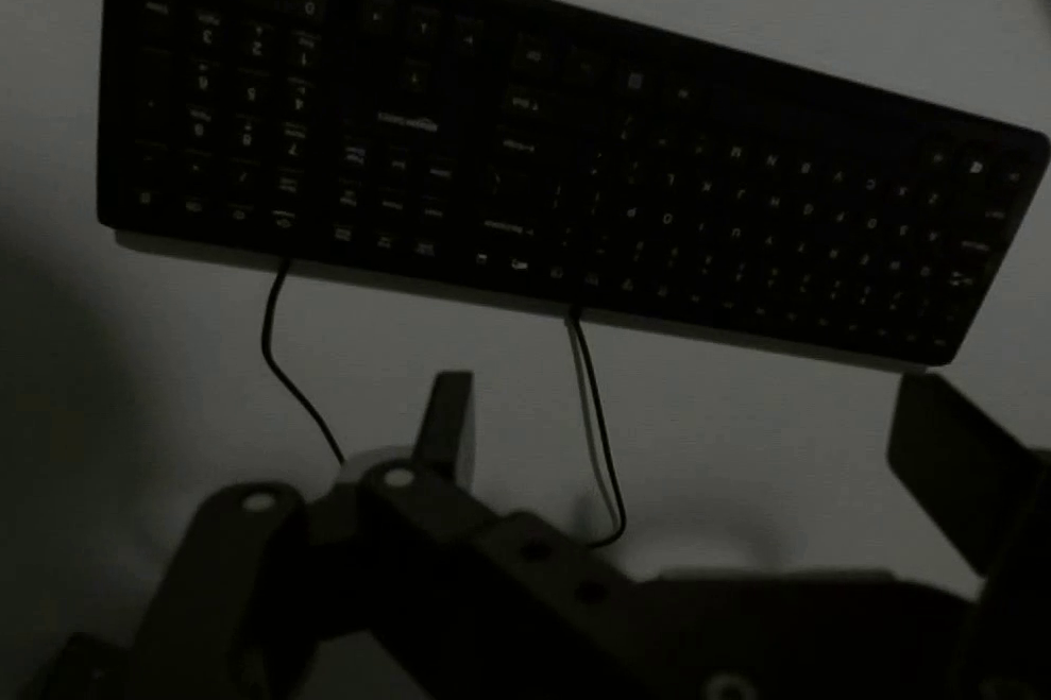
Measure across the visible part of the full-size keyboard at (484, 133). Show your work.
Real size ≈ 45.0 cm
Opposite edges: (99, 71), (1022, 221)
Apparent size = √((1022 - 99)² + (221 - 71)²) = 935 px
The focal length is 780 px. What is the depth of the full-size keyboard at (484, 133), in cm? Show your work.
Depth = focal length × real size / apparent size = 780 × 45.0 / 935 = 37.5 cm
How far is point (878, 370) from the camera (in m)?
0.464
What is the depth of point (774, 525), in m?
0.508
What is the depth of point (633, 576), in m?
0.512
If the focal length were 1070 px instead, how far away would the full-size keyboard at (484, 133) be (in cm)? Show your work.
Depth = focal length × real size / apparent size = 1070 × 45.0 / 935 = 51.5 cm
